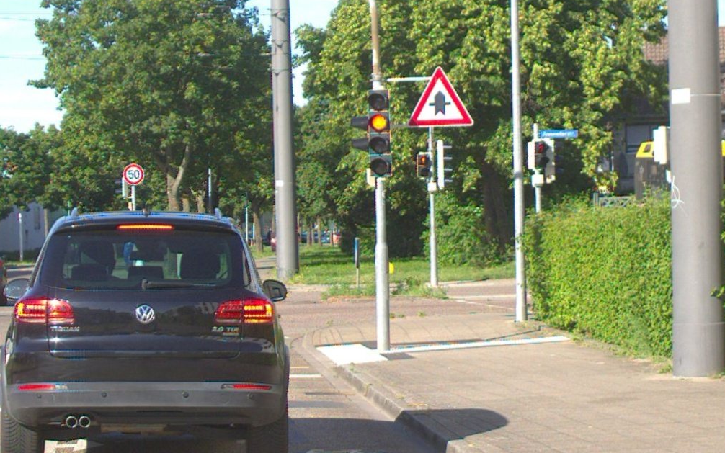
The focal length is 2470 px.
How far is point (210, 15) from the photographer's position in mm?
79645

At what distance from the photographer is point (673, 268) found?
25457mm

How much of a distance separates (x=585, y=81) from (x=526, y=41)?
1.80 metres

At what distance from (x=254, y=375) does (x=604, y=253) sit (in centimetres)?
1555

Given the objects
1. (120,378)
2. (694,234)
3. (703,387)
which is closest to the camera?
(120,378)

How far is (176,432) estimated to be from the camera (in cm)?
1537

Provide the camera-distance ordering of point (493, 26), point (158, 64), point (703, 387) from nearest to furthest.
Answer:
point (703, 387) < point (493, 26) < point (158, 64)

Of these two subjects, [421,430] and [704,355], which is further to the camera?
[704,355]

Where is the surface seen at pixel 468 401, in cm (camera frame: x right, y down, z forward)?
(90, 147, 2091)

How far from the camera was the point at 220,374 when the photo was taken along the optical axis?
15.1 metres

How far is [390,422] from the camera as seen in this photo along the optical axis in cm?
2053

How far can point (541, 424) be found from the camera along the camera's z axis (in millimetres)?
18159

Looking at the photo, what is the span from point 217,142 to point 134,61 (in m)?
3.80

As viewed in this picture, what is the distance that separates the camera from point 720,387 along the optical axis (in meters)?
21.5

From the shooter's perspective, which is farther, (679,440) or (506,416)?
(506,416)

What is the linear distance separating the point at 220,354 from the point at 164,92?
64.8 m

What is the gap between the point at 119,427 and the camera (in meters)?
15.4

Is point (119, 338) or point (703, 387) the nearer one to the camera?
point (119, 338)

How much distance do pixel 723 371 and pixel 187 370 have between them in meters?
8.26

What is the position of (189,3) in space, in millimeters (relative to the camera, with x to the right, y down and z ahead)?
(-5440, -6956, 77576)

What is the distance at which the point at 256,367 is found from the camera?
1509cm

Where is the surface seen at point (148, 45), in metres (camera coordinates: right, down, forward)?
(-6.68, -5.64, 77.13)

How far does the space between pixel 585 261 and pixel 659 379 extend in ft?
28.0
